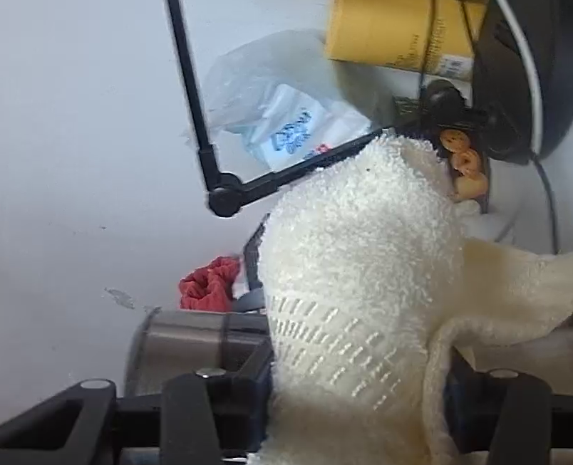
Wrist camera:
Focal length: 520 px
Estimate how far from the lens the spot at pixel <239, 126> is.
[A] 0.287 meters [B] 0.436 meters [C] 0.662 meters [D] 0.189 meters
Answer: [B] 0.436 meters
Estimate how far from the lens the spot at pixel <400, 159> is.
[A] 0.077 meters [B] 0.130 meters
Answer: [B] 0.130 meters
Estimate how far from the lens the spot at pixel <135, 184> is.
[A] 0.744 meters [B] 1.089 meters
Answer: [A] 0.744 meters
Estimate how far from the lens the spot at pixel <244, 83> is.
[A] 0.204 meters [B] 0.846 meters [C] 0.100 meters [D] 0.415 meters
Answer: [D] 0.415 meters
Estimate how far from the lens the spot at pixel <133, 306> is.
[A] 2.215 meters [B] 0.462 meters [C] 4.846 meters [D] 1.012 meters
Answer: [D] 1.012 meters
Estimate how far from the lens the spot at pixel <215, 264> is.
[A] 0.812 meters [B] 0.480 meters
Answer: [A] 0.812 meters
